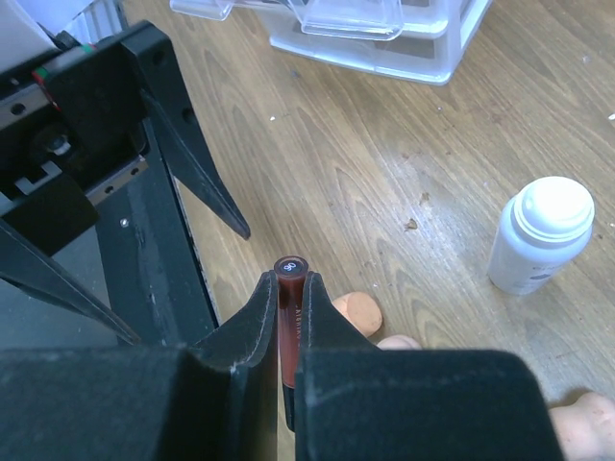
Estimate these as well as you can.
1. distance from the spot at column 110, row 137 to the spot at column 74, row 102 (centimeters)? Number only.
2.9
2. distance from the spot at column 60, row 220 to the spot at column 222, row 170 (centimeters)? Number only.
25.2
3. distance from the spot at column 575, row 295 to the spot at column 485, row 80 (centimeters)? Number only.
21.4
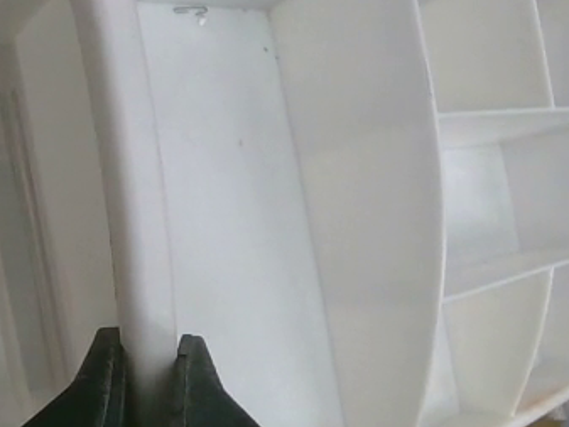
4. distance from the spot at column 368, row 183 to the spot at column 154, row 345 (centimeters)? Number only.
13.0
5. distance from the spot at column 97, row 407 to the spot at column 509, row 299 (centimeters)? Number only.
23.4
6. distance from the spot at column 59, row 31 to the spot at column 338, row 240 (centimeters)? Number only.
13.4
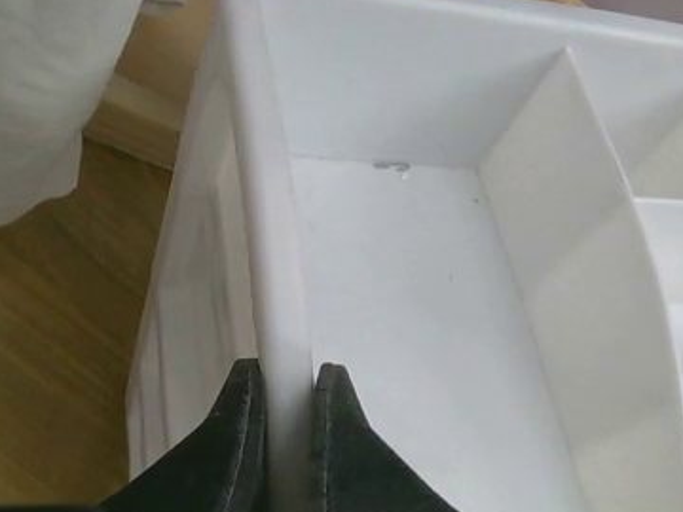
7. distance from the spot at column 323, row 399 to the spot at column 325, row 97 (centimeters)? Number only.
12.4
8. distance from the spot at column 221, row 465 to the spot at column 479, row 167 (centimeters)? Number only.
19.0
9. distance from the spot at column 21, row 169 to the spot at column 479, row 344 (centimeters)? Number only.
14.4
